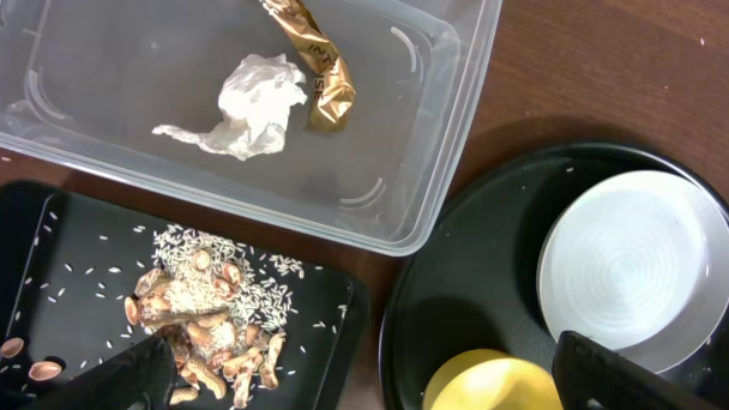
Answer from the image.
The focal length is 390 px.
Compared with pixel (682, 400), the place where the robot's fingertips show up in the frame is higher.
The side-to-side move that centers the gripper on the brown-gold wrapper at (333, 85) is 1.0 inches to the left.
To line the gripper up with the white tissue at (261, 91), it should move 2.8 inches to the left and 1.3 inches up.
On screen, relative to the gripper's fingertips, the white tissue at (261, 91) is higher.
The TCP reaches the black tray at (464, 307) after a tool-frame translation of 3.4 inches to the right, 6.0 inches down and 8.1 inches forward.
